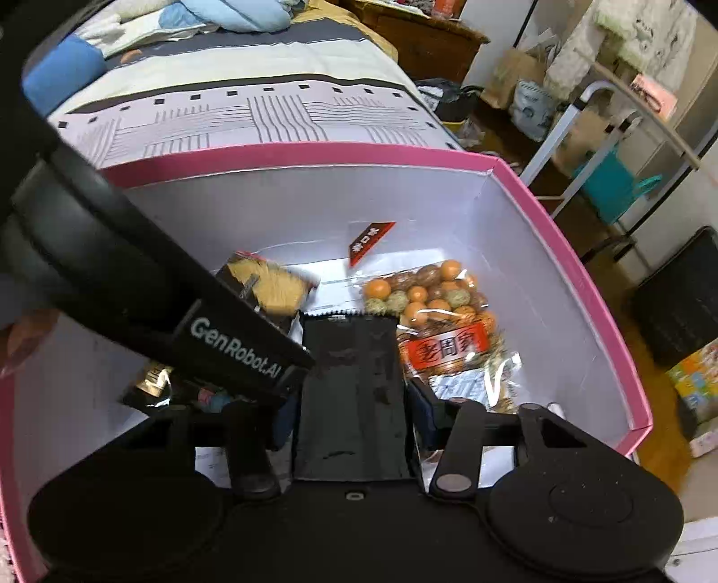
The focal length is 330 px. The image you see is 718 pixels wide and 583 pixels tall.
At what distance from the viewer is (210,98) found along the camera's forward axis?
360 millimetres

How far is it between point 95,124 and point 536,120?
1.463 metres

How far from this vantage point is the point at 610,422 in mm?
144

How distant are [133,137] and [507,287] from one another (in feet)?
1.402

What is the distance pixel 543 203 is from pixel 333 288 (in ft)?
3.131

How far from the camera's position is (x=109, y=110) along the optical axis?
1.042 feet

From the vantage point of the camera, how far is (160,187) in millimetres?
150

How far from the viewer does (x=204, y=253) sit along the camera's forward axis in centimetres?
20.9

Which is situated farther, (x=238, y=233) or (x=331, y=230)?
(x=331, y=230)

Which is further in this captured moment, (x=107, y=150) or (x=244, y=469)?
(x=107, y=150)

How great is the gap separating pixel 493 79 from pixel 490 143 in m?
0.370

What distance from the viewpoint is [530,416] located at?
3.15 inches

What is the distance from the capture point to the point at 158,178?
0.146m

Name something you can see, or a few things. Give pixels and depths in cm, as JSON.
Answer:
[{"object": "red label", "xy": [447, 347], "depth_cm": 21.4}, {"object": "dark red corner tag", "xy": [372, 240], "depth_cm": 23.9}]

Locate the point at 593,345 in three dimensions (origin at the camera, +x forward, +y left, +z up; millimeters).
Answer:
(161, -143, -20)

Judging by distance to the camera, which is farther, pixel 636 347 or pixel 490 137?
pixel 490 137

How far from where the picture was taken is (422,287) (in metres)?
0.233

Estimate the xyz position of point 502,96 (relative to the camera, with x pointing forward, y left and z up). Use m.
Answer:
(1.169, -0.674, 0.971)
